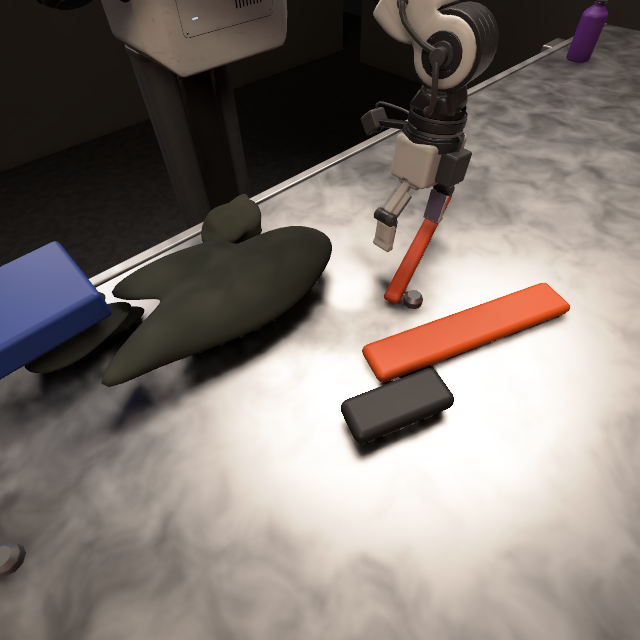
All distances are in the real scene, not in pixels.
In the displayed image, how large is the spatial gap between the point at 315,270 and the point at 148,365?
0.214 meters

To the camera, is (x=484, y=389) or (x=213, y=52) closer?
(x=484, y=389)

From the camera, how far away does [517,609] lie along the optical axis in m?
0.317

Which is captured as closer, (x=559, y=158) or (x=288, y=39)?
(x=559, y=158)

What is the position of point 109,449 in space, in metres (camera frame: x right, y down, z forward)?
(-0.208, 0.128, 0.408)

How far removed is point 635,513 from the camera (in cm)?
35.8

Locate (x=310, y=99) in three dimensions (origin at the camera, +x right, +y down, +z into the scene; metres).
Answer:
(-0.067, -1.560, 2.921)

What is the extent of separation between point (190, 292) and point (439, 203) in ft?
1.151

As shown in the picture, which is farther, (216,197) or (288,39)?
(288,39)

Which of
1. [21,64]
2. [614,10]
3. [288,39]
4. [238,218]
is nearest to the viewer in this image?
[238,218]

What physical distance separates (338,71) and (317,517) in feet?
11.739

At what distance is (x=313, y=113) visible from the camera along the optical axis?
9.112 feet

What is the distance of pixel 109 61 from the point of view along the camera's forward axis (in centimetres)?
245.2

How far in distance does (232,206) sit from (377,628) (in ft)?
1.702

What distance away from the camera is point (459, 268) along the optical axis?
22.04 inches

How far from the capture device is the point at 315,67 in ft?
10.844

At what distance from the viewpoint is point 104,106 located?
8.422 ft

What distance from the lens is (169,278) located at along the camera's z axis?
1.602 ft

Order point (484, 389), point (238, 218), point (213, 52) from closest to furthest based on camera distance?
point (484, 389)
point (238, 218)
point (213, 52)

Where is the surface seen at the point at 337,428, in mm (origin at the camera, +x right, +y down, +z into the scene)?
(18, 109, 416)

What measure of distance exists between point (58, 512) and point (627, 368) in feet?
1.936

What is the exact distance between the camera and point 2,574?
1.104 ft

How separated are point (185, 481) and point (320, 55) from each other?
12.608 feet
